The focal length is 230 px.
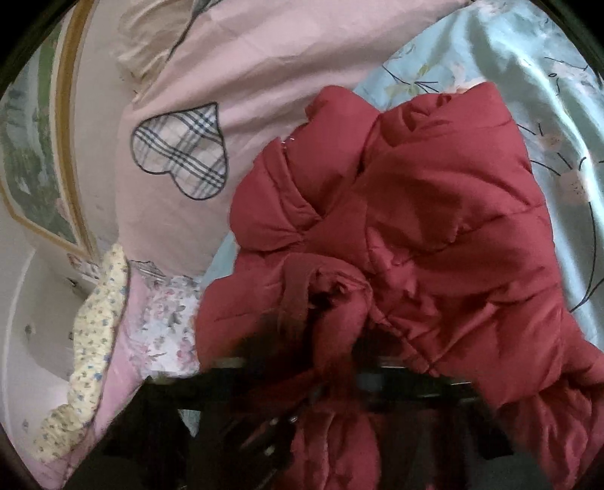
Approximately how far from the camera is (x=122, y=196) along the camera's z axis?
1.362 ft

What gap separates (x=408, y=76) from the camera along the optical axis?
0.593ft

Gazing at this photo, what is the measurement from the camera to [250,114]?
0.28 metres

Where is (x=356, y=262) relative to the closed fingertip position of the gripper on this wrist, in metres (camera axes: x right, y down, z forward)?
(0.033, -0.034, 0.026)

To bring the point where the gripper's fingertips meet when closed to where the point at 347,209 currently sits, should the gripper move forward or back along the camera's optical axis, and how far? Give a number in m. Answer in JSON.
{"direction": "forward", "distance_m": 0.034}

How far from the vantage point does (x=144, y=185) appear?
37.1 centimetres

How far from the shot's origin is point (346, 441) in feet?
0.46

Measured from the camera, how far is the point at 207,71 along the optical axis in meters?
0.22

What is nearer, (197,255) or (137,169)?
(137,169)

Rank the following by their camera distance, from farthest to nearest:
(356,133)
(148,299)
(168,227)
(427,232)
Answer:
(148,299) > (168,227) > (356,133) > (427,232)

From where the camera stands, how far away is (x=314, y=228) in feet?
0.66

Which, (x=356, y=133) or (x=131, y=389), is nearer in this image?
(x=356, y=133)

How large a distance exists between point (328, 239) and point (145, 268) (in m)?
0.77

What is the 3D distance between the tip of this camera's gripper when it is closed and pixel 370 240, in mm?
65

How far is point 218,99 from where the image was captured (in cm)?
25.4

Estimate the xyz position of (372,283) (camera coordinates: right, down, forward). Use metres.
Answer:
(0.043, 0.017, 0.148)

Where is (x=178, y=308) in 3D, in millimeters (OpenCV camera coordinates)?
(-416, 165, 664)

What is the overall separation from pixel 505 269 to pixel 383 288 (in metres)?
0.08

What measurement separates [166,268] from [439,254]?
762mm

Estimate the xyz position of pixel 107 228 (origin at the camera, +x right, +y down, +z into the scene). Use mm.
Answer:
(-956, -143, 808)

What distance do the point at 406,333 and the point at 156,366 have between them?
760 millimetres

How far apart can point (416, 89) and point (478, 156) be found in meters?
0.16

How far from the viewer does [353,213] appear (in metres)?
0.16

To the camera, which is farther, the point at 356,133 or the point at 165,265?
the point at 165,265

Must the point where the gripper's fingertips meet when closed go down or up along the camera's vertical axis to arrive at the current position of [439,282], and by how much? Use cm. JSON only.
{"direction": "up", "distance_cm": 2.3}

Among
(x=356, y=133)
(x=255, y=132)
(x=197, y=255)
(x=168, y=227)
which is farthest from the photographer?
(x=197, y=255)
